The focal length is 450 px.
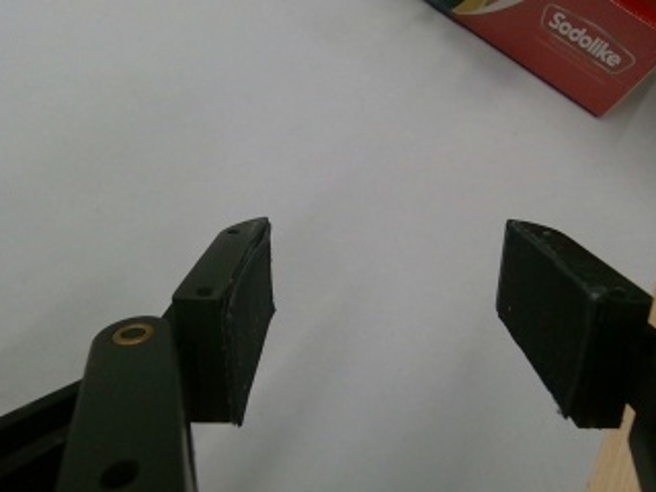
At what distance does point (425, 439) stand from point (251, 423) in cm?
6.4

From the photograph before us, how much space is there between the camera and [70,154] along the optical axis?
0.616 ft

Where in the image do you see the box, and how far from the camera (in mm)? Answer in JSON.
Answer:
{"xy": [583, 39], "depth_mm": 226}

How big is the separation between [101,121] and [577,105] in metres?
0.249

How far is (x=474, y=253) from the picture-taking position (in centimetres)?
19.9

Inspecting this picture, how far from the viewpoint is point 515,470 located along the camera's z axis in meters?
0.164

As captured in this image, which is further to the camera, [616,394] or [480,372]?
[480,372]

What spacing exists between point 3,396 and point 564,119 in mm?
283

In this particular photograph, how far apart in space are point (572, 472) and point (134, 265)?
186 millimetres

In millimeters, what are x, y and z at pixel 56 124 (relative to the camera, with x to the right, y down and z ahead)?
(-116, -52, 193)

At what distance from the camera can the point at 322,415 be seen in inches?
6.35

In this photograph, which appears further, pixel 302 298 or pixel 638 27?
pixel 638 27

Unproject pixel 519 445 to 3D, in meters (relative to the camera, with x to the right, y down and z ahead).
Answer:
(0.074, 0.077, 0.168)

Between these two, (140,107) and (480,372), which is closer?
(480,372)

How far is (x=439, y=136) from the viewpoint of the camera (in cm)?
22.4

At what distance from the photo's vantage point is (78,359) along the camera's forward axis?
156 millimetres

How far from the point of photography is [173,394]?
5.9cm

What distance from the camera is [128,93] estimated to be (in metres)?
0.205
